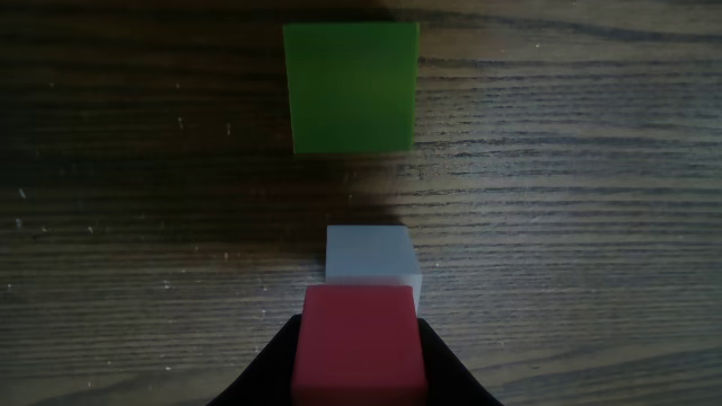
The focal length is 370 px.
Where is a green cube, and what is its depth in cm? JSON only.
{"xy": [350, 60], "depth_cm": 7.1}
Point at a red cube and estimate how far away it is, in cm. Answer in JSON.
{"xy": [359, 359], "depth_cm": 7.3}
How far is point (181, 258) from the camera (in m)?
0.121
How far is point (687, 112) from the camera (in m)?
0.109
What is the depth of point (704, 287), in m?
0.141
